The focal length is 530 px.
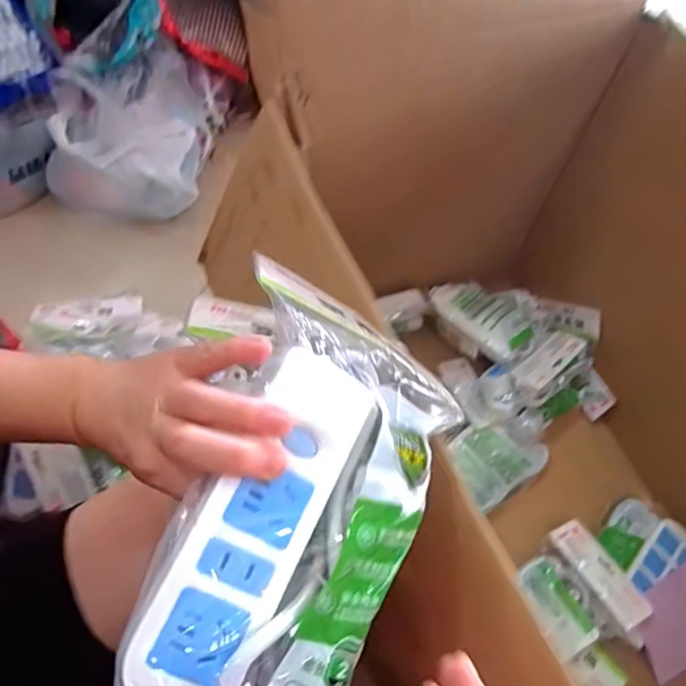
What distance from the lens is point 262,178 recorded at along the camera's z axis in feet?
1.710

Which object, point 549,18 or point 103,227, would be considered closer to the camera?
point 549,18

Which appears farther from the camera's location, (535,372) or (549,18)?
(535,372)

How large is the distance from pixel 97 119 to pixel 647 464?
1259 millimetres

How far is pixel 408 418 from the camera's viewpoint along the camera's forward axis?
29.9 cm

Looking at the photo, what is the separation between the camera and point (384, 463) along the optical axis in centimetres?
27.2

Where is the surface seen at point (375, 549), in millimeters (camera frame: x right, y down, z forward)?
(16, 103, 258)

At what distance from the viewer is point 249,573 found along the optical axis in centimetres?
23.8

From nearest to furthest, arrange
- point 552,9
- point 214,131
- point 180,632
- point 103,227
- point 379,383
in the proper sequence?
point 180,632 < point 379,383 < point 552,9 < point 103,227 < point 214,131

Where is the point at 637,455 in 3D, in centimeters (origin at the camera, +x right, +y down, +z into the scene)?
(63.5, 24.4, 111.4)

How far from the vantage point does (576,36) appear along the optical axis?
63.2 centimetres

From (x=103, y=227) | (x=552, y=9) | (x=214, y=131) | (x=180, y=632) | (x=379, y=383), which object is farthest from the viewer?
(x=214, y=131)

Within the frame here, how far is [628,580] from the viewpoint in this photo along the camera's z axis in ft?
2.389

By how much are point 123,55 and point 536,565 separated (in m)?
1.095

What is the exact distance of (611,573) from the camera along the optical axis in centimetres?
73.6

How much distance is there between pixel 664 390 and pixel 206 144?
3.532 feet

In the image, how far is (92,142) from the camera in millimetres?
976

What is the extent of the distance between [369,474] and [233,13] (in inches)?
45.70

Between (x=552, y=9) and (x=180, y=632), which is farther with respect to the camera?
(x=552, y=9)

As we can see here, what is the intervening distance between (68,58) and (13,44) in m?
0.079

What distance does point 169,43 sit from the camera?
109.6 cm

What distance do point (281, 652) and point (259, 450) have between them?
0.092 metres

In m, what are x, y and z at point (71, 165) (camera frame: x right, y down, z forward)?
(-0.495, -0.320, 1.012)
